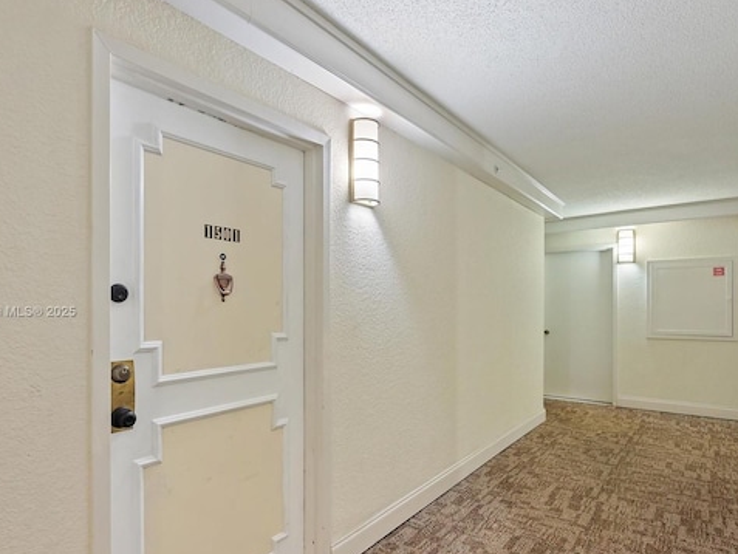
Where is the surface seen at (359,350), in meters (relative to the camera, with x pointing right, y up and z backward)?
(-0.05, -0.37, -2.37)

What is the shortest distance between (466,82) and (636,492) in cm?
277

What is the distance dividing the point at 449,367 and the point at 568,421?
2.56m

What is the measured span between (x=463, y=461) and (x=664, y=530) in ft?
4.10

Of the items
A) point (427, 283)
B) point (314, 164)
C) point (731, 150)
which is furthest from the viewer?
point (731, 150)

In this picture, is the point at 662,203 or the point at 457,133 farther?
the point at 662,203

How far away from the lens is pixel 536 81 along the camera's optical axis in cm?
250

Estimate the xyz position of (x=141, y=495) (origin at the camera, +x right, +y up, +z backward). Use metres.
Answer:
(-0.74, -0.72, -1.52)

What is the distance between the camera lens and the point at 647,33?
2.08m

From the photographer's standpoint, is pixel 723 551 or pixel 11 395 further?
pixel 723 551

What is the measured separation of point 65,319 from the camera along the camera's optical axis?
1.29 m

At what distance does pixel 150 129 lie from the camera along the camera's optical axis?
1605 millimetres

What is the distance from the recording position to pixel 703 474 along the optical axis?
11.1 feet

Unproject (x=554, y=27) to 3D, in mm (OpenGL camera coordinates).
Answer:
(761, 1015, -2031)

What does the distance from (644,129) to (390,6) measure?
2069 millimetres

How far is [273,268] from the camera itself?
6.66 ft

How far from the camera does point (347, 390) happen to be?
7.46ft

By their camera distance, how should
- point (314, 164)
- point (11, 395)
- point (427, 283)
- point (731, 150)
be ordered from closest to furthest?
point (11, 395) < point (314, 164) < point (427, 283) < point (731, 150)

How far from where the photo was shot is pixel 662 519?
265 centimetres

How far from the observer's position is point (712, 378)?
16.8ft

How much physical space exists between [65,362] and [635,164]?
13.3 ft

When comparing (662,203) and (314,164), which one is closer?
(314,164)

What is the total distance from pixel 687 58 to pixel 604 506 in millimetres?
2481
